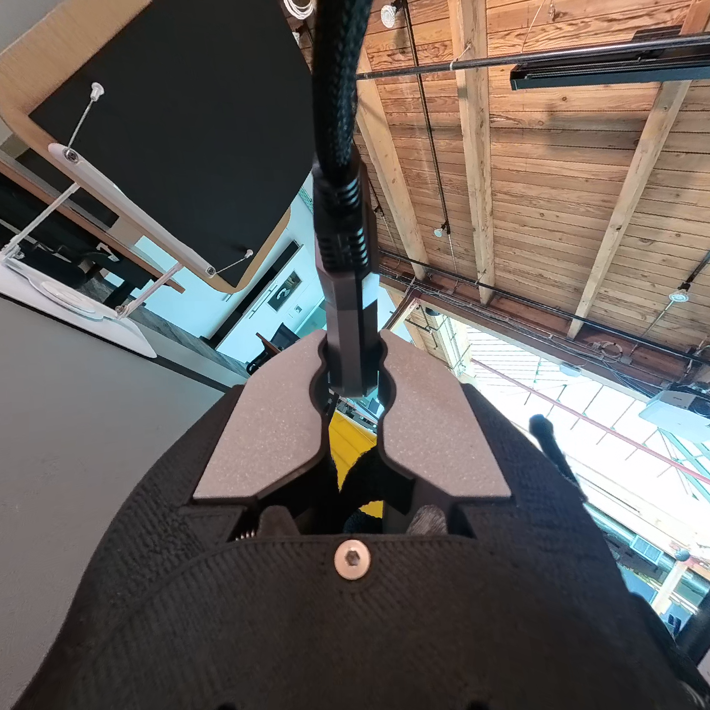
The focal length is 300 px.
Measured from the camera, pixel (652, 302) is 10 feet away.
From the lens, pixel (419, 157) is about 11 feet away.
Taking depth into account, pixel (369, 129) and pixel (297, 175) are 11 feet apart.
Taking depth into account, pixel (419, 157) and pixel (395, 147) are 1 foot apart.
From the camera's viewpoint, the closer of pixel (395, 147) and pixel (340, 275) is pixel (340, 275).
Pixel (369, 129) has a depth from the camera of 11 feet.
